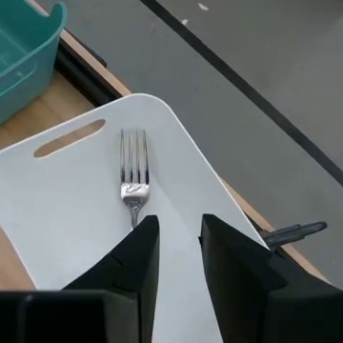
How far left/right must the TCP travel to sit in line with the white bin near column 56, row 204? Tell me briefly. -> It comes to 3.6 inches to the left.
Report the distance the white bin near column 56, row 204 lies ahead of the fingertips along the gripper's heading. Tell me briefly. -> Around 5.2 inches forward.
